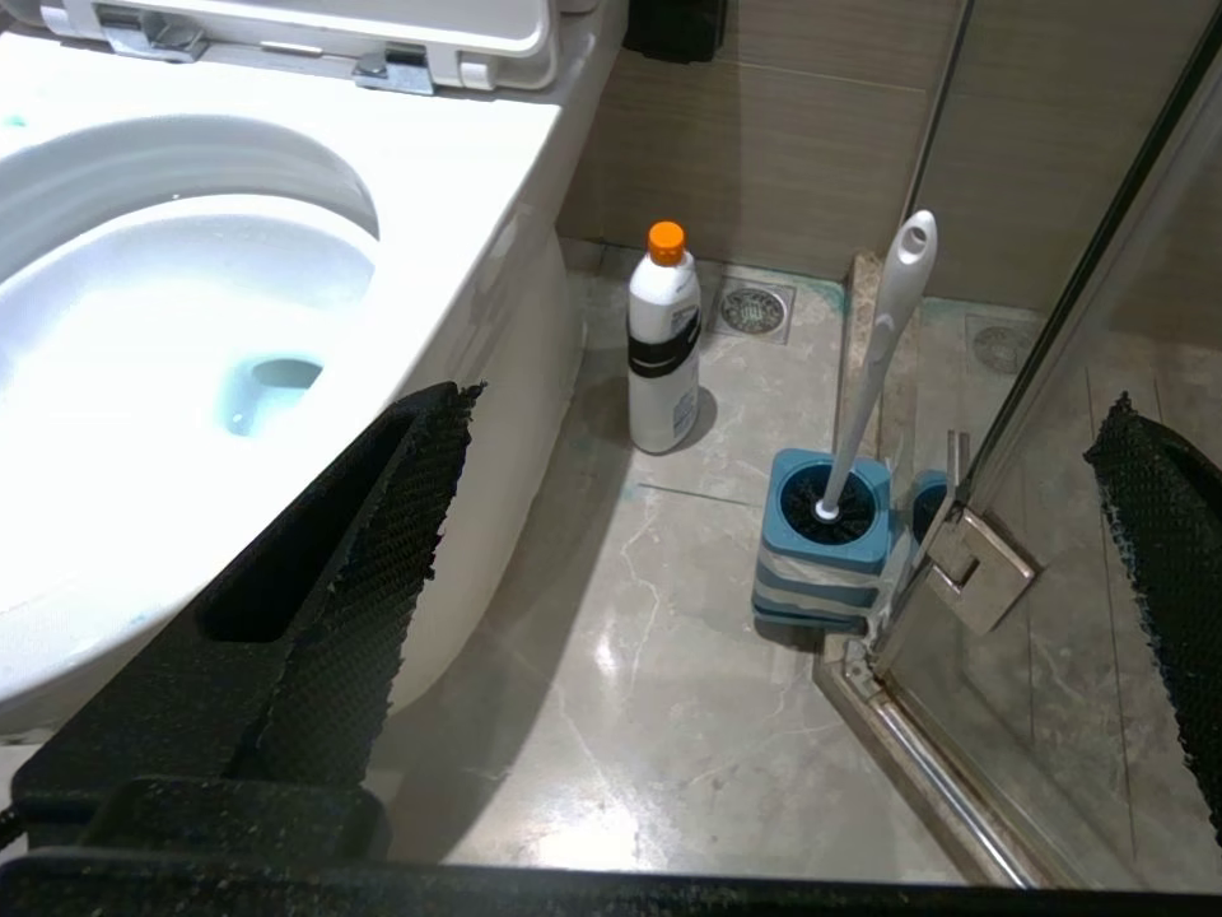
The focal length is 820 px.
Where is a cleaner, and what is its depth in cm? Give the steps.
Location: (662, 345)
Endpoints: (626, 337), (700, 337)
Apparent size = 700 − 626 = 74 px
Real size ≈ 7.3 cm
Distance from the camera = focal length × real size ÷ apparent size = 820 × 7.3 ÷ 74 = 80.9 cm
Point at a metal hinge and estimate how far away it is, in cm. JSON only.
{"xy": [982, 575], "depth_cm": 48.2}
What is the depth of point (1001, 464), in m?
0.428
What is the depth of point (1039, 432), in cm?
39.7
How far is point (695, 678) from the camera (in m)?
0.751
